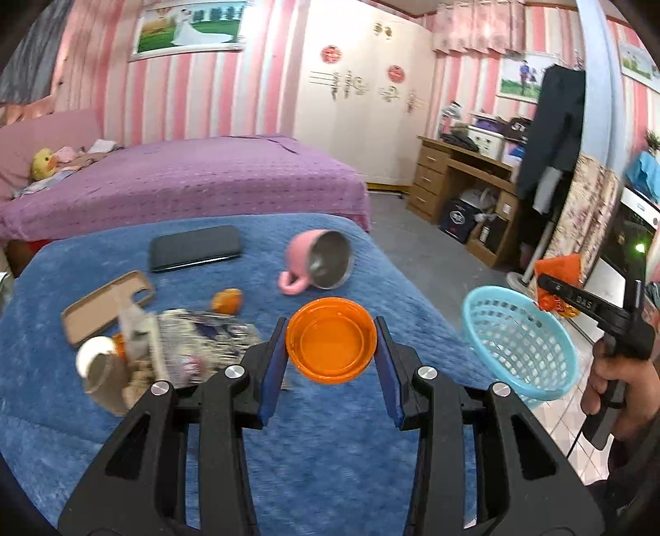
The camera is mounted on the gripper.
<question>distance camera the point seen at <227, 299></question>
<answer>About 27.3 cm.</answer>
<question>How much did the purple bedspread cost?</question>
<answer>The photo doesn't show a price, so I can't tell.</answer>
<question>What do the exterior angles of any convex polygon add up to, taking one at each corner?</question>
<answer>They always add up to 360 degrees.</answer>
<question>Of pixel <329, 71> and the purple bed seen at <185, 181>, which is a longer way from the camera?</question>
<answer>Pixel <329, 71>.</answer>
<question>From the camera, how far is the tipped pink mug seen at <319, 264>?</question>
<answer>About 36.3 cm.</answer>
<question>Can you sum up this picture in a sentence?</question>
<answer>A black gripper reaches over a blue cloth-covered surface with assorted small items on it, in a bedroom with striped pink walls, while a hand at the right holds another black gripper.</answer>
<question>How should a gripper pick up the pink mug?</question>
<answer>Grip it gently by the handle or around its sides, since it is lying tipped over and could roll.</answer>
